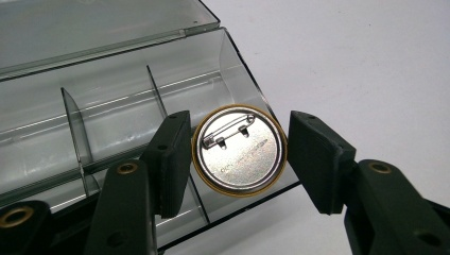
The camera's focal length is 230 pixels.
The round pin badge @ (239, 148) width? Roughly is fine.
Probably around 4 centimetres.
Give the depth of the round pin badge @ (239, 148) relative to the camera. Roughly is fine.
Roughly 10 centimetres from the viewpoint.
